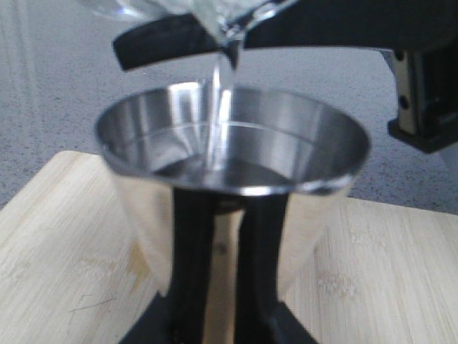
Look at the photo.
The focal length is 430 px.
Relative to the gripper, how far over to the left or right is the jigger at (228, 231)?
right by 0.1cm
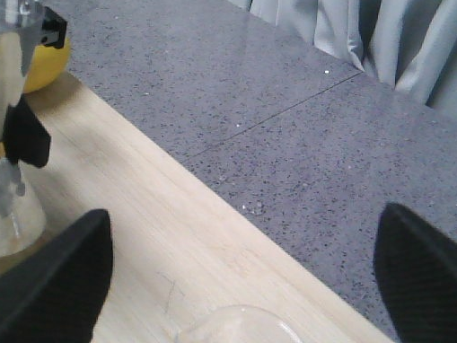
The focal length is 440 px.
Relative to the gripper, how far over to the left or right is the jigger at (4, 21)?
left by 9.7cm
